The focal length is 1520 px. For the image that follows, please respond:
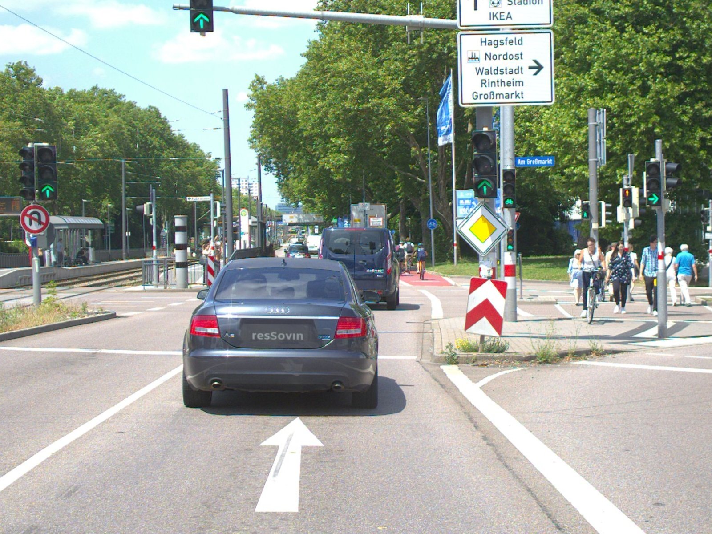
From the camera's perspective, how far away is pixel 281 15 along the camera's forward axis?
2528cm

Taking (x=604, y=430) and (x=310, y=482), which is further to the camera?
(x=604, y=430)

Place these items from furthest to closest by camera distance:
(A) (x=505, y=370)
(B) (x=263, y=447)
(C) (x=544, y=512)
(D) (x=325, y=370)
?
(A) (x=505, y=370) > (D) (x=325, y=370) > (B) (x=263, y=447) > (C) (x=544, y=512)

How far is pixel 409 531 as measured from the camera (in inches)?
326

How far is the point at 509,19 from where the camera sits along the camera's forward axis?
81.4 ft

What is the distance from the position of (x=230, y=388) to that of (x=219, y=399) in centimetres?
102

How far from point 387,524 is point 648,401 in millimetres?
7645

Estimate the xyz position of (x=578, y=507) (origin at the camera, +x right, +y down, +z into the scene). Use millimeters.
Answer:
(1296, 1396, 8911)

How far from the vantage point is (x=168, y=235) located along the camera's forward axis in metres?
54.3

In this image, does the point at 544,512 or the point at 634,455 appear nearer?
the point at 544,512

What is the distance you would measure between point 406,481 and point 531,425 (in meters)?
3.38

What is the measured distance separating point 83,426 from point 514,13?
14113 millimetres

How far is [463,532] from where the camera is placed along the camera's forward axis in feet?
27.0

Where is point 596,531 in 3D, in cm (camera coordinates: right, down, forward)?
(128, 140, 813)

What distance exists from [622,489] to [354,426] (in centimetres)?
376

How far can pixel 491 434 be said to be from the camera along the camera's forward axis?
12.5 meters

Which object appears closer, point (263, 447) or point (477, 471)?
point (477, 471)

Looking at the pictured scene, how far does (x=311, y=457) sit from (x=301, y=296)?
10.6ft

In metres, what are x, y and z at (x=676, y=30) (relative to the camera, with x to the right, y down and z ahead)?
(13.51, -9.93, 64.36)

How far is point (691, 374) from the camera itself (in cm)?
1956

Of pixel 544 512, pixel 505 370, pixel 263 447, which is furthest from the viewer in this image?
pixel 505 370

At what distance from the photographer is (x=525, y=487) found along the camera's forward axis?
9702 millimetres

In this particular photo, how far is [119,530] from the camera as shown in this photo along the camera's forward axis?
8193 mm
